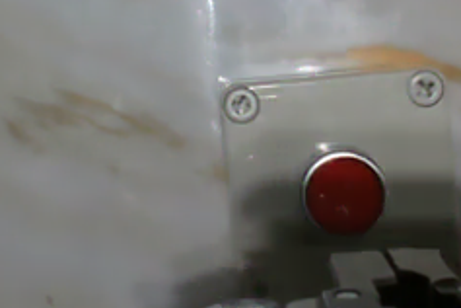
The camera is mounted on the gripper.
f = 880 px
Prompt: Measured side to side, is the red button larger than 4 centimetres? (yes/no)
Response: No

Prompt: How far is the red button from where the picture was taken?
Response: 27.5 centimetres

